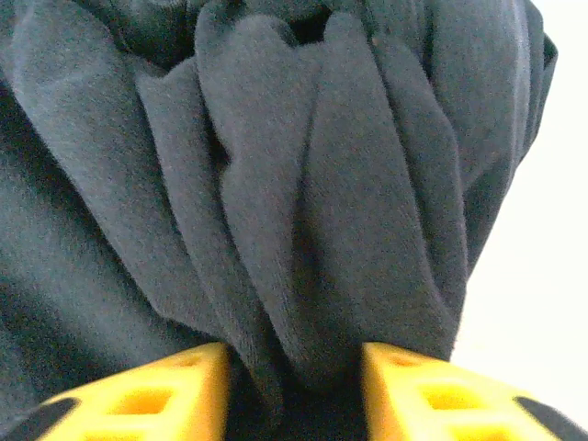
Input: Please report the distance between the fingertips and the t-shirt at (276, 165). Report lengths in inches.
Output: 2.0
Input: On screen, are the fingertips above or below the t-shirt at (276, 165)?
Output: below
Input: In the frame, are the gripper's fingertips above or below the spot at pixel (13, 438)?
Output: above
